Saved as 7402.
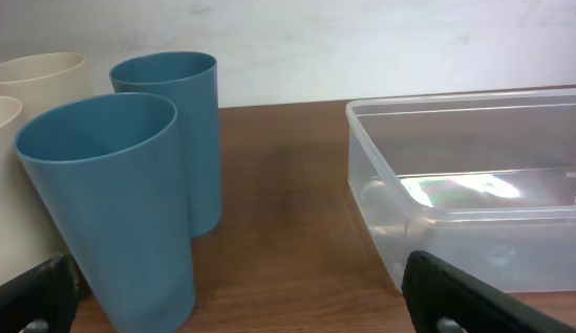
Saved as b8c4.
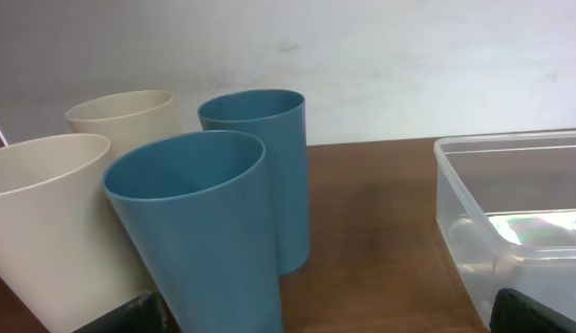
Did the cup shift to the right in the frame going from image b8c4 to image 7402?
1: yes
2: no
2
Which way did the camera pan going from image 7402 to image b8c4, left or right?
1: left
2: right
1
